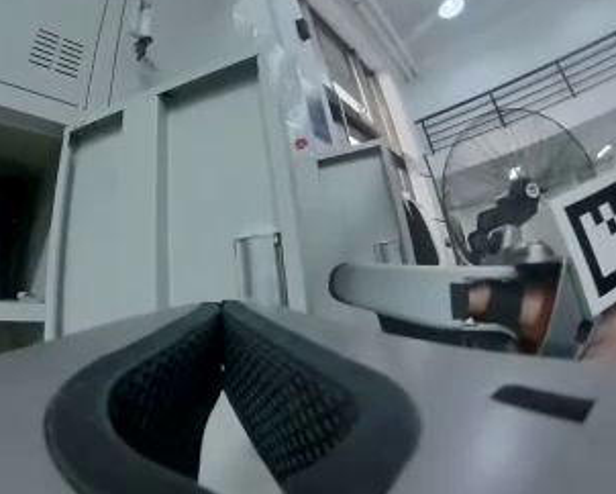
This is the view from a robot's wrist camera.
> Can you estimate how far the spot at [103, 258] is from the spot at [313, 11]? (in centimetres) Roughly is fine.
Around 483 cm.
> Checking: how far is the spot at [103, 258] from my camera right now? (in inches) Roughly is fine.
Around 10 in.
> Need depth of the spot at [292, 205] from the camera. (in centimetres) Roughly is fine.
Around 20 cm.
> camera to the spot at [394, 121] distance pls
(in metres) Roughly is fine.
Around 5.51 m.
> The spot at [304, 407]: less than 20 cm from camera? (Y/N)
Y.
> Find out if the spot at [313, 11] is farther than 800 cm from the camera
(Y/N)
N.
